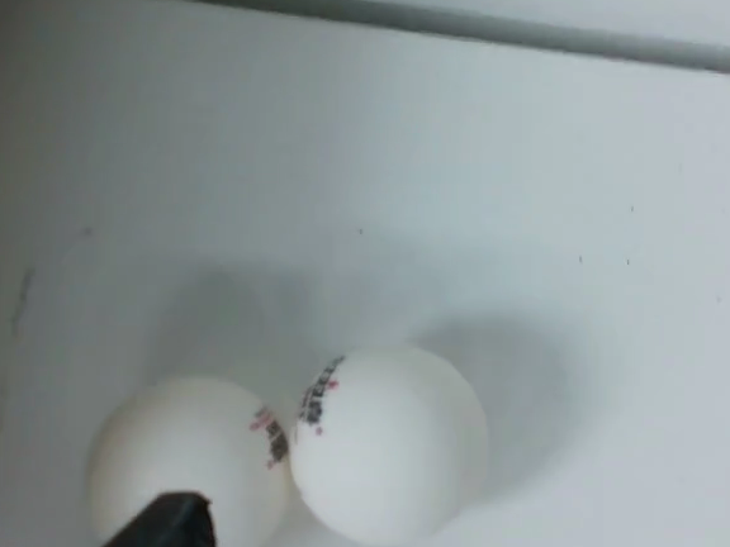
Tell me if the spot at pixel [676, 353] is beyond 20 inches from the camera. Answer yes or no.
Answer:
No
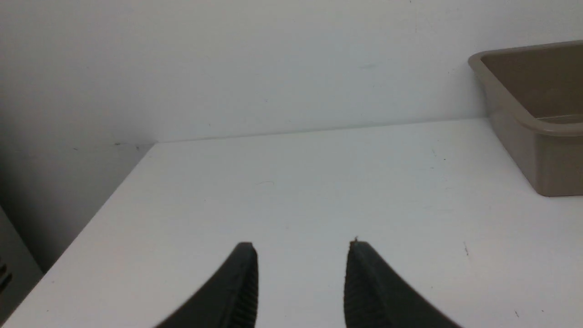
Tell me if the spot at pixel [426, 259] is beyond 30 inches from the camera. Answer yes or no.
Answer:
No
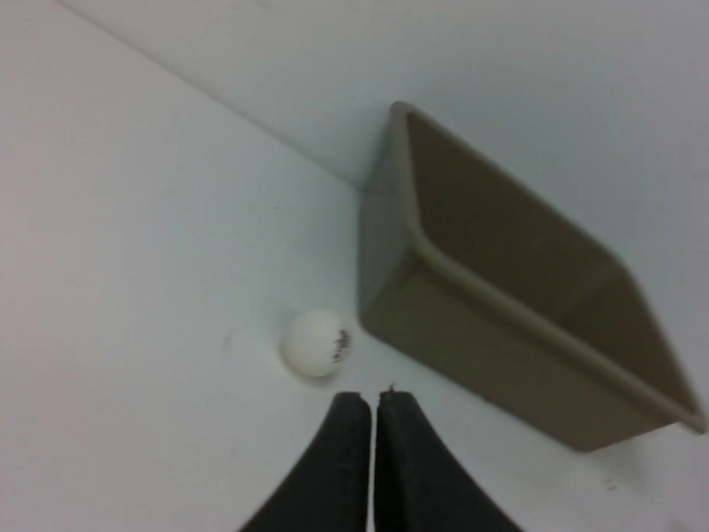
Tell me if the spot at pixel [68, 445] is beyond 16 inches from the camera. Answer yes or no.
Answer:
No
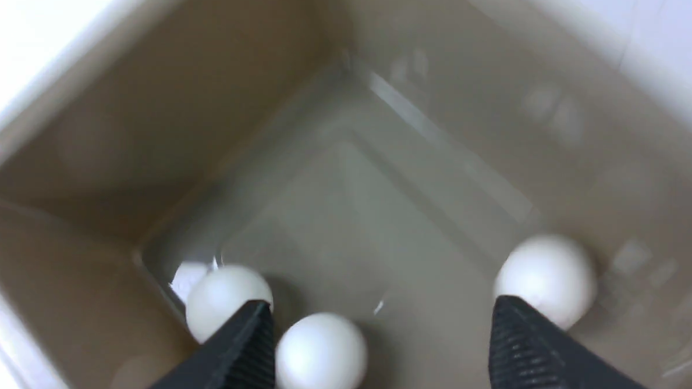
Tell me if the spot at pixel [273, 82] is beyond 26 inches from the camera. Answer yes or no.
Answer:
No
